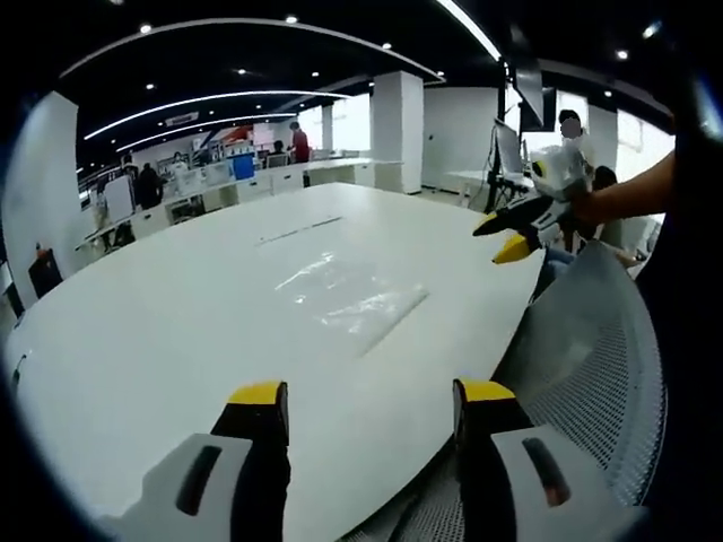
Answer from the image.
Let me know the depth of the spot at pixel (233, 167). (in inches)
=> 84.7 in
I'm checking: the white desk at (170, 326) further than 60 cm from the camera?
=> no
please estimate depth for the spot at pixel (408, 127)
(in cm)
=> 391.1 cm
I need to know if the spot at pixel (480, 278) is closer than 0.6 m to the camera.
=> yes
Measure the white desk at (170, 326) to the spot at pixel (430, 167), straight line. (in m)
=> 5.302 m
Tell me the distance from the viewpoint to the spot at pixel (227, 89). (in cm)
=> 343.1 cm
